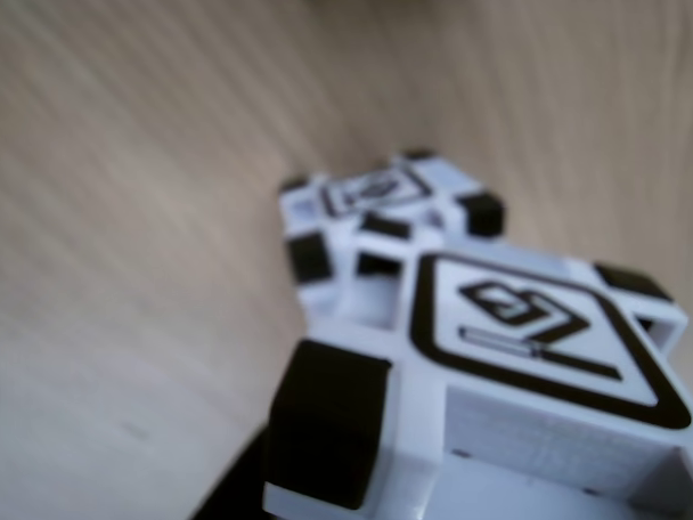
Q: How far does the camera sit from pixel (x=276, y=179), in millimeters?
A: 113 millimeters
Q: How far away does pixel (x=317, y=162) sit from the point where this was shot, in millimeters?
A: 112 millimeters
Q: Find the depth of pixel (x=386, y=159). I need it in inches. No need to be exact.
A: 4 inches
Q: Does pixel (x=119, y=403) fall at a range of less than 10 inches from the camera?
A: Yes
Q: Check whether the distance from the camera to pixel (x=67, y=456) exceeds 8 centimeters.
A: Yes
